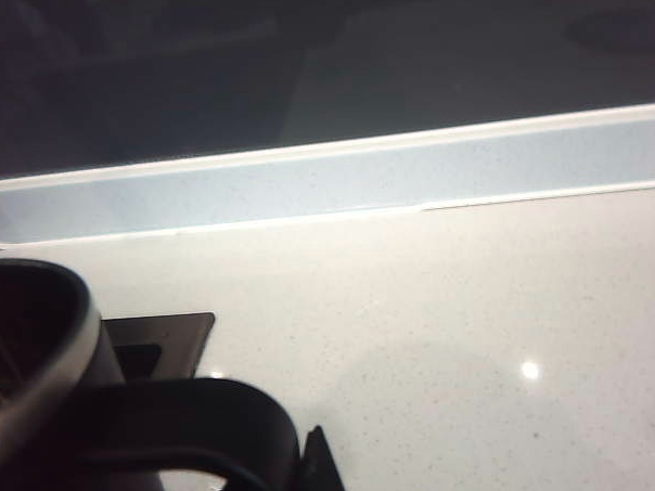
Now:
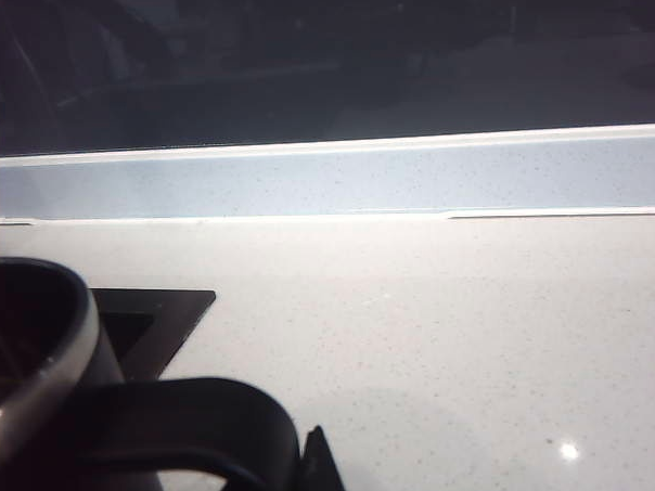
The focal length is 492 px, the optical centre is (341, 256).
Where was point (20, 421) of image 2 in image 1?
on the gripper
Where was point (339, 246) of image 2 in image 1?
[323, 250]
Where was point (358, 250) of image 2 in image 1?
[341, 253]
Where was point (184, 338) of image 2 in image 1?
[195, 366]
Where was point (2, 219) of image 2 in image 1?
out of view
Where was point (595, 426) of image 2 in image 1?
[572, 416]
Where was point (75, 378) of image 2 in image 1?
on the gripper
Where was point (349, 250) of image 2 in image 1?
[333, 254]
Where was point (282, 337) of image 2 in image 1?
[287, 355]
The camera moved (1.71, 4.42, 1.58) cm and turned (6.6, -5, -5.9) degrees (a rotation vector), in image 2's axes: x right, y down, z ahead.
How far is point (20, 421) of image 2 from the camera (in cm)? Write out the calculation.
Same point in image 1: it moves with the camera, so can't triangulate
Estimated depth ≈ 6.9 cm
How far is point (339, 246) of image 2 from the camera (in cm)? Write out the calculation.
Same point in image 1: (323, 250)
Lens distortion: small
With the camera's turn undone = (323, 250) rotated by (-6.6, 5, 5.9) degrees = (364, 307)
Disparity in y = 307 - 246 = 61 px
Pixels from centre = 307 - 256 = 51 px
Depth = (focal length · move down - pixels from centre · move ahead) / disparity = (492 · 4.42 - 51 · 1.58) / 61 = (2174.64 - 80.58) / 61 = 2094.06 / 61 = 34.3 cm
